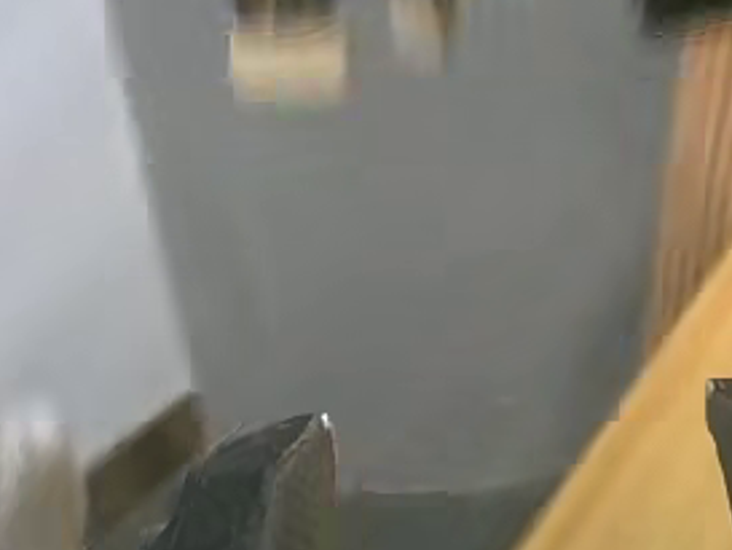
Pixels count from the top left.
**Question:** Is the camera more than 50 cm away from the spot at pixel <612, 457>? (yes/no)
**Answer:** No

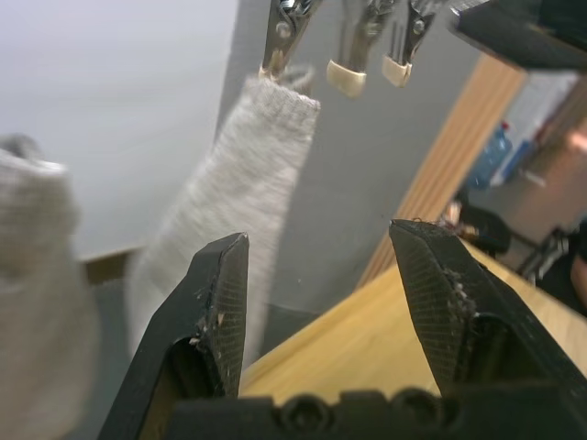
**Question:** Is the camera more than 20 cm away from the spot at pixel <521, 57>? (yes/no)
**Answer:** No

